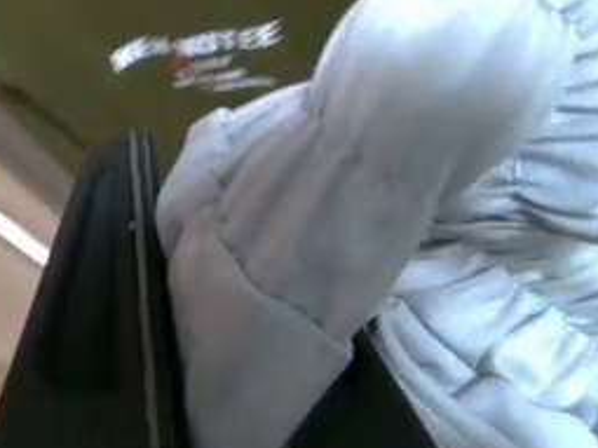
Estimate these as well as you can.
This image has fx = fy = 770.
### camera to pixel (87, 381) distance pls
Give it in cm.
8.3 cm

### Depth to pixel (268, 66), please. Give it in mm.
592 mm

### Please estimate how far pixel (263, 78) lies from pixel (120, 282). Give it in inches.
20.6 in

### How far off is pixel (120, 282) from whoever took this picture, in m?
0.096 m

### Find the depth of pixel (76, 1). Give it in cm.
54.9 cm

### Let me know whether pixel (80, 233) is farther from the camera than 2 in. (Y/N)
Y

